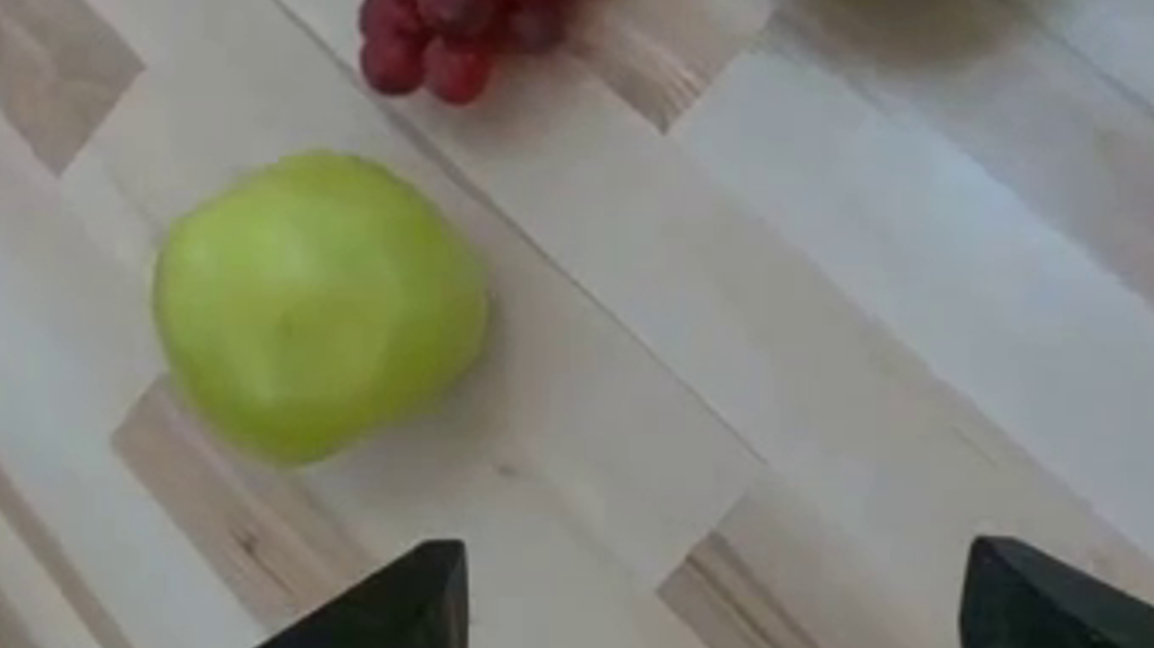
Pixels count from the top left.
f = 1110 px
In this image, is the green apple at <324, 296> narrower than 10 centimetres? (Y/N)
Y

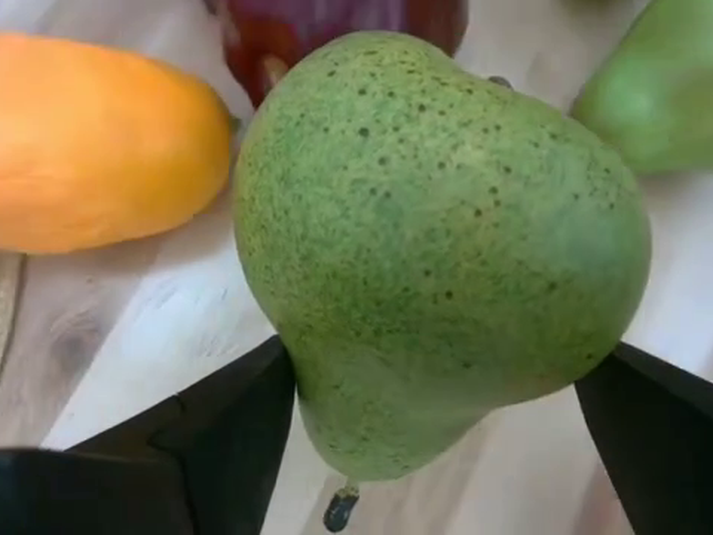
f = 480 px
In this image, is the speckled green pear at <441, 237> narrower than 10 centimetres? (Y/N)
Y

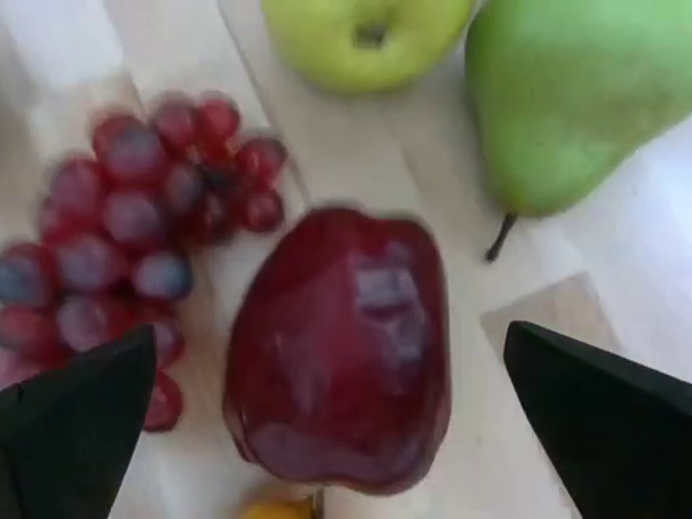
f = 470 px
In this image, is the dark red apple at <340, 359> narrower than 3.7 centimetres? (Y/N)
N

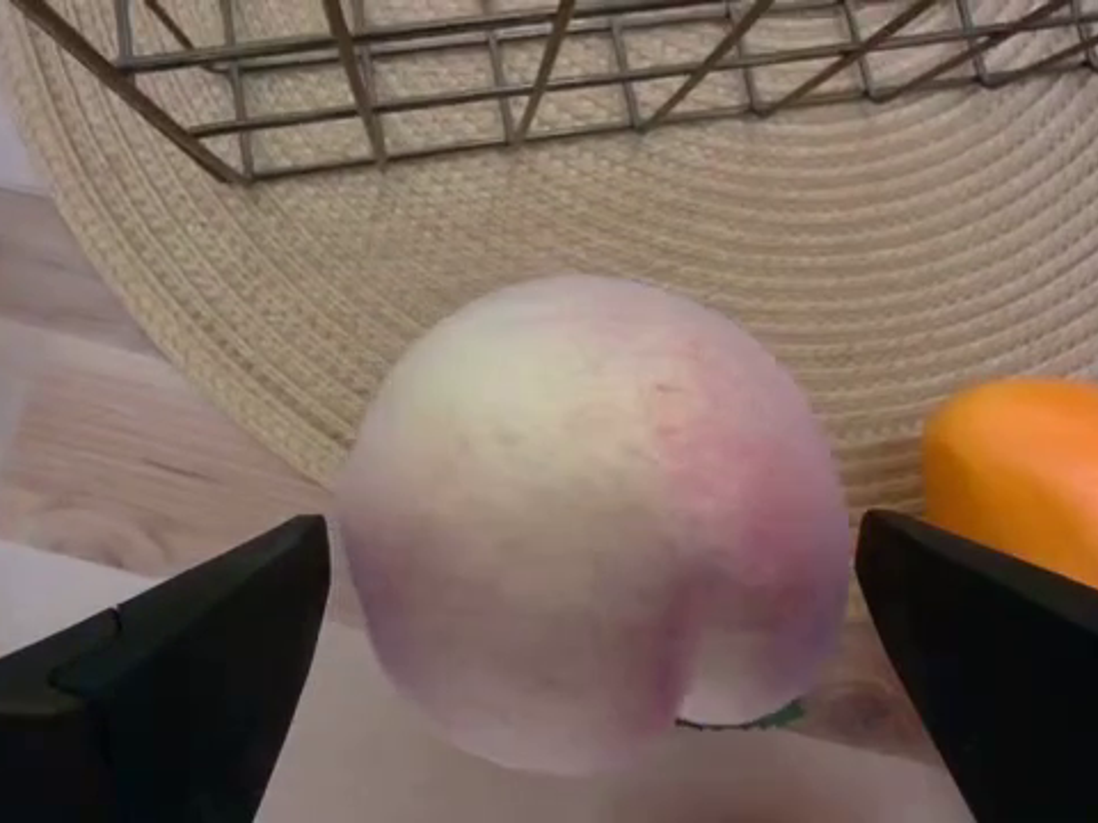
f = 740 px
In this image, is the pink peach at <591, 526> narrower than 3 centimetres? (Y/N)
N

